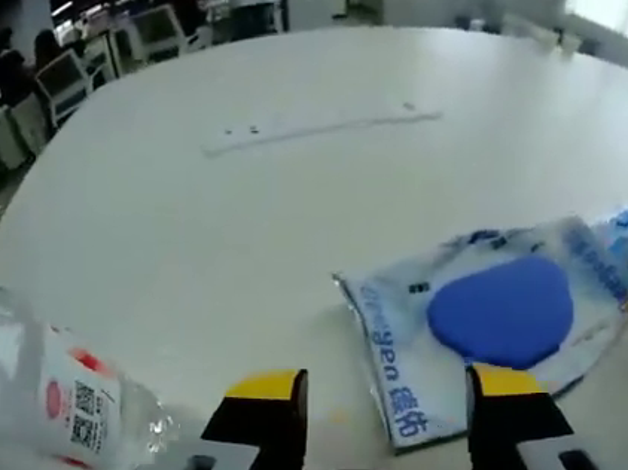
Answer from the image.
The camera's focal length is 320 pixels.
point 238,3 depth:
193.2 cm.
point 600,326 vs point 243,8 nearer camera:
Point 600,326.
viewer distance to point 290,147:
32.9 cm.
point 527,271 distance from viewpoint:
18.4 cm.
lens-to-point 283,237 distance:
24.5 cm.
viewer distance to point 424,52:
56.3 cm.
